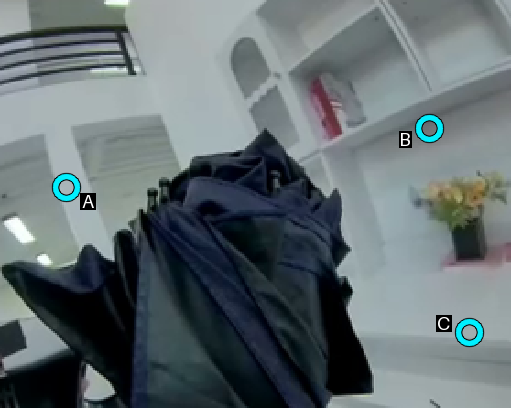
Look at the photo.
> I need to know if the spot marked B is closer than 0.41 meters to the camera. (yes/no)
No.
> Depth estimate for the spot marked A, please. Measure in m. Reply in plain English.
It's 1.65 meters away.
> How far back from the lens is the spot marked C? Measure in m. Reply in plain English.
Roughly 0.38 meters from the viewpoint.
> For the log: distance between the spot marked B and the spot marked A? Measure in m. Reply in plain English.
approx 2.10 meters
